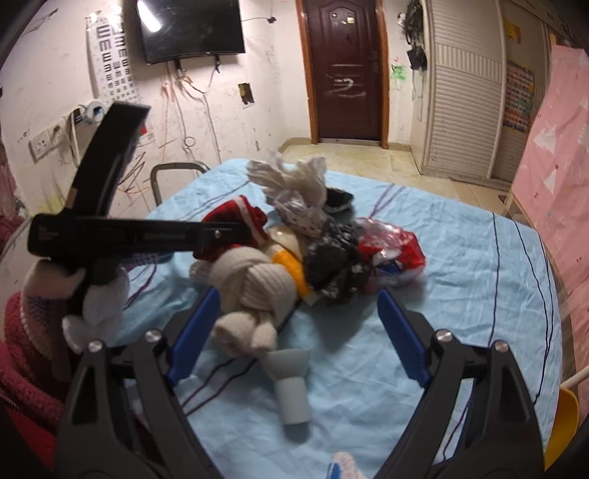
the dark brown door @ (344, 70) range from camera:
1.97 m
measured distance the grey-and-white tube @ (290, 386) to the dark brown door @ (344, 70):
2.68 m
the grey-and-white tube @ (290, 386) z-depth:
0.11 m
camera-to-spot at (344, 404) distance:
0.11 m
proximity winner the white louvred wardrobe @ (461, 92) vs the spot at (186, 275):
the spot at (186, 275)
line length the spot at (265, 95) to the white louvred wardrobe @ (461, 92):
1.80 m
distance from camera to the spot at (190, 79):
1.00 m
